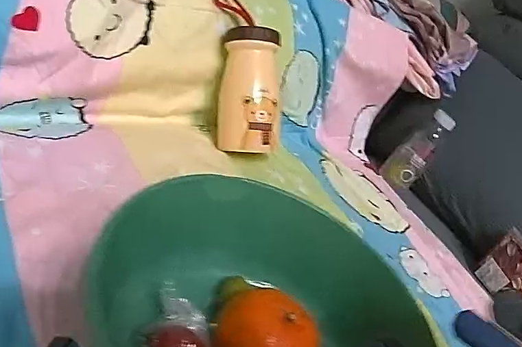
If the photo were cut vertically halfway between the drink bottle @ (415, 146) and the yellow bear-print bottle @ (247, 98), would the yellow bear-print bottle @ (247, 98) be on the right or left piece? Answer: left
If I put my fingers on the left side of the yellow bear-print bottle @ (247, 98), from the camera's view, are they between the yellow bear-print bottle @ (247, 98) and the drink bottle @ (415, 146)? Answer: no
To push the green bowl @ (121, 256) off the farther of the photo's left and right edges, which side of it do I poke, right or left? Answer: left
